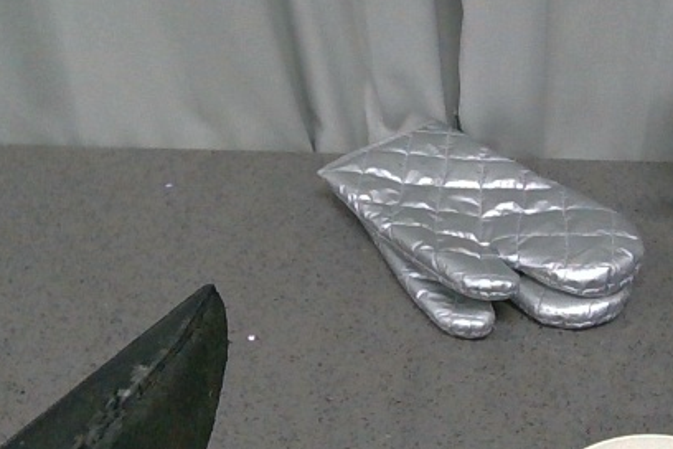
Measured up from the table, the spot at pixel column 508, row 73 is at 104mm.
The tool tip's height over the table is 283mm.
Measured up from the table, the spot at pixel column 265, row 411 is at 0mm.
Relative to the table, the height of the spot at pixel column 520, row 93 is 81mm.
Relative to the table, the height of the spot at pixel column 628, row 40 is 135mm.
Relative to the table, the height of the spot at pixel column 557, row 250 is 44mm.
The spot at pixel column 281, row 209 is 0mm above the table.
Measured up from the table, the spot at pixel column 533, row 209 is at 38mm.
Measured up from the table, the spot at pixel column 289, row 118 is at 41mm.
